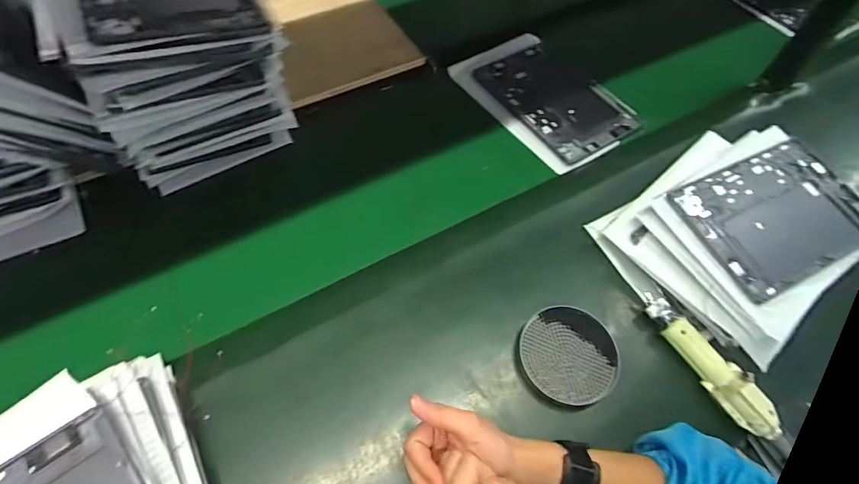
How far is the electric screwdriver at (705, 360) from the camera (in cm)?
53.9
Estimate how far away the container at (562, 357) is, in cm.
53.6
